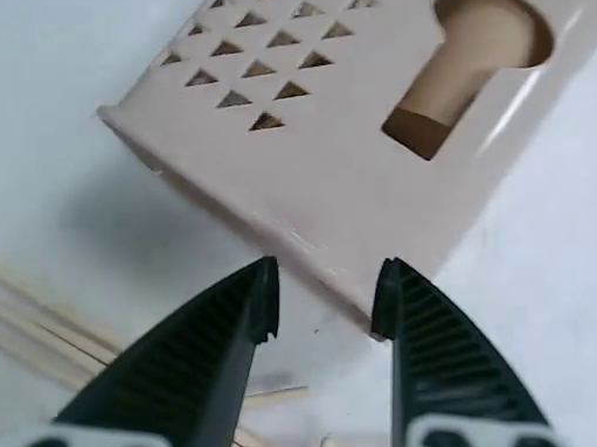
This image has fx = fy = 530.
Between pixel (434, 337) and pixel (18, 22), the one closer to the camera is pixel (434, 337).
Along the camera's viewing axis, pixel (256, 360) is 9.5 in out.
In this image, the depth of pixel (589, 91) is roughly 10.6 in.
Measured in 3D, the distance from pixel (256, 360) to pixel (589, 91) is 8.3 in.
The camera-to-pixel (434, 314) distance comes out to 4.5 in.
